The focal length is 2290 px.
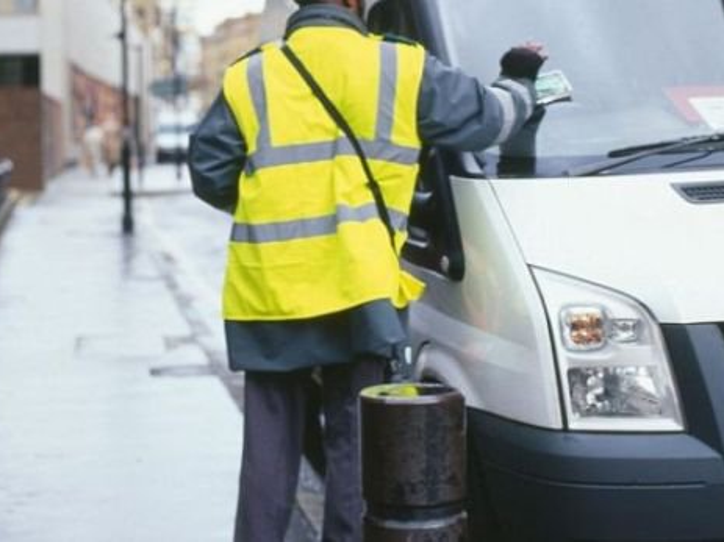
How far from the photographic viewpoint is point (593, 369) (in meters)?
6.45

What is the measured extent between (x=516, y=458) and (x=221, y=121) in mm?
1347

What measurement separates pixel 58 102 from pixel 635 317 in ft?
211

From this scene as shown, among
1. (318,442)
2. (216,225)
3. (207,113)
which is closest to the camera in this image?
(207,113)

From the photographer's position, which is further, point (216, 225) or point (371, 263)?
point (216, 225)

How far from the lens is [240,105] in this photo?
22.3 feet

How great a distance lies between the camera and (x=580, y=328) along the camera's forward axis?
6478 mm

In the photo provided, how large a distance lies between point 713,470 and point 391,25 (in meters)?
2.72

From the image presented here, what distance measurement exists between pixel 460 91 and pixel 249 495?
4.71 ft

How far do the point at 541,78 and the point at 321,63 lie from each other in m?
1.03

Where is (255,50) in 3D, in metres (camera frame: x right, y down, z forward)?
(-0.33, -0.68, 7.09)

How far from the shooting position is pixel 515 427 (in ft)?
21.9

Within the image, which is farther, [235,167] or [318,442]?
[318,442]

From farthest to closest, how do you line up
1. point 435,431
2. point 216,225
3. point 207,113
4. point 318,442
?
1. point 216,225
2. point 318,442
3. point 207,113
4. point 435,431

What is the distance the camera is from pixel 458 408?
5987 mm

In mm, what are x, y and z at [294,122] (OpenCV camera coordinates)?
(-197, -436, 6713)

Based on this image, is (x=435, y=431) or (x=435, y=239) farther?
(x=435, y=239)

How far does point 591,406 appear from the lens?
6.49m

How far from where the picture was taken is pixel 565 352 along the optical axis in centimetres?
647

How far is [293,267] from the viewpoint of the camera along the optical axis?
265 inches

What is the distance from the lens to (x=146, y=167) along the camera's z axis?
7973 cm

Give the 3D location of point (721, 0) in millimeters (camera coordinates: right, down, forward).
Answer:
(1314, -989, 8340)

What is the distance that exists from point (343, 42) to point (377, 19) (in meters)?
1.88
